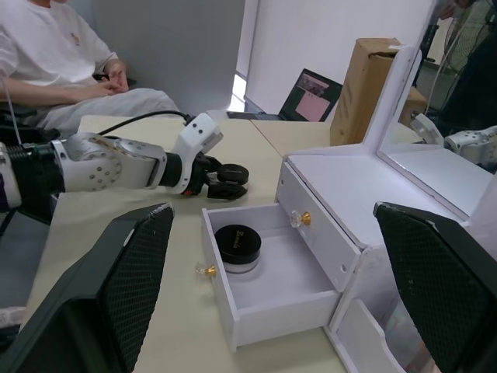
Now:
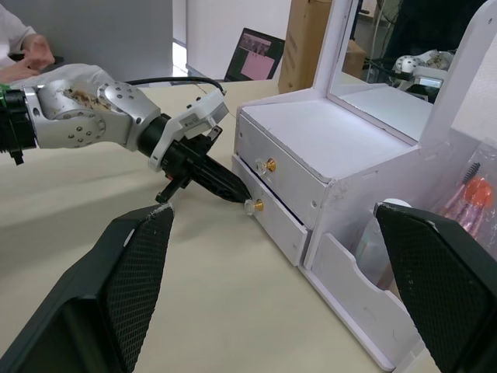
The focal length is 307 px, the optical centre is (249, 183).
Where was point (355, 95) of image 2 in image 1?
[406, 156]
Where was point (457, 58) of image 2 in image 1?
out of view
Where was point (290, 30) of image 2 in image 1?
[348, 80]
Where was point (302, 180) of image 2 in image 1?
[338, 240]
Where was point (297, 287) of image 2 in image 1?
[318, 350]
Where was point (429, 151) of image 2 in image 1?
[482, 228]
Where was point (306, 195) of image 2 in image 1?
[340, 256]
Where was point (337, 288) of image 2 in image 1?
[361, 361]
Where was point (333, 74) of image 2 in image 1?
[385, 132]
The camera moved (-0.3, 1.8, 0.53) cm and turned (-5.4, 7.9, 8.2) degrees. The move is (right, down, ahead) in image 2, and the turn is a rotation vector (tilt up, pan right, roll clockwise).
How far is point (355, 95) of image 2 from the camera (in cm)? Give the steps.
In image 1: (406, 156)
Lens distortion: small
Without the rotation = (406, 156) rotated by (5.4, -7.9, -8.2) degrees = (351, 111)
Disparity in y = 111 - 95 = 16 px
Pixels from centre = 111 - 183 = -72 px
Depth = (focal length * move down - pixels from centre * move ahead) / disparity = (307 * 1.8 - (-72) * 0.53) / 16 = (552.6 - (-38.16)) / 16 = 590.76 / 16 = 36.9 cm
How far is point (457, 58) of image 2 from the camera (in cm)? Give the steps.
In image 1: out of view, so can't triangulate
Depth ~ 23.7 cm
